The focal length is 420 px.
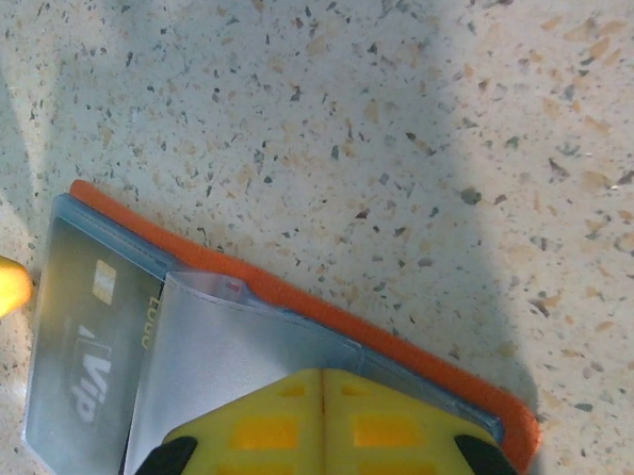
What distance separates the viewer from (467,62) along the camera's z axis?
0.080 m

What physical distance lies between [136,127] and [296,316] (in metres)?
0.075

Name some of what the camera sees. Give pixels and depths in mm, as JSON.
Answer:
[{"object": "card holder", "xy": [263, 333], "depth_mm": 98}, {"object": "black VIP credit card", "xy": [87, 349], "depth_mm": 127}]

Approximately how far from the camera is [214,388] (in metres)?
0.101

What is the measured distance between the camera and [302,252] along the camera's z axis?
0.101 metres

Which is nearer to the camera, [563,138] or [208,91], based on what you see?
[563,138]

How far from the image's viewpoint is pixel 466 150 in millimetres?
81

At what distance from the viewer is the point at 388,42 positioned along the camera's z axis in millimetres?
86

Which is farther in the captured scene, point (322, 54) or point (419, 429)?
point (322, 54)

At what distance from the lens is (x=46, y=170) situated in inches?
5.73

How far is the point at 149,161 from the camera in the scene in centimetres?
12.2

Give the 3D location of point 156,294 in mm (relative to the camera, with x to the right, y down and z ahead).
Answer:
(-43, 15, 111)

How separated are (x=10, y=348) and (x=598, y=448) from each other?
0.653ft

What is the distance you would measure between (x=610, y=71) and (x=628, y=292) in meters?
0.038

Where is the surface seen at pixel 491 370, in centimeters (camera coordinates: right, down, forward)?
(3.5, 2.7, 8.3)

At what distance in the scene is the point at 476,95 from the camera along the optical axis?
8.0cm

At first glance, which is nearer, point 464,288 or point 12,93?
point 464,288

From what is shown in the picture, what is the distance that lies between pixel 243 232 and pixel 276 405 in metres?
0.048
